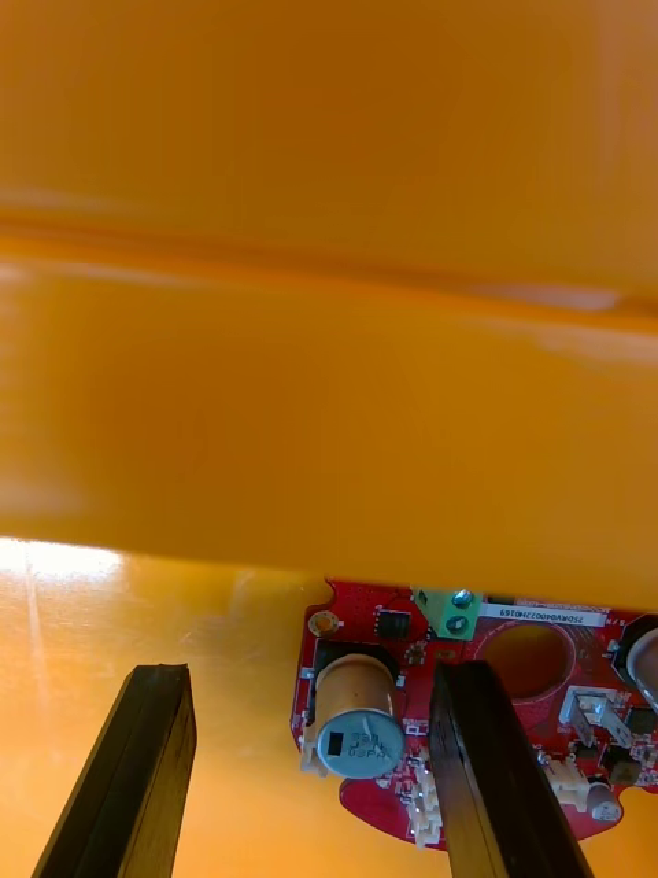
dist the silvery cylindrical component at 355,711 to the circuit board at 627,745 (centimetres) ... 7
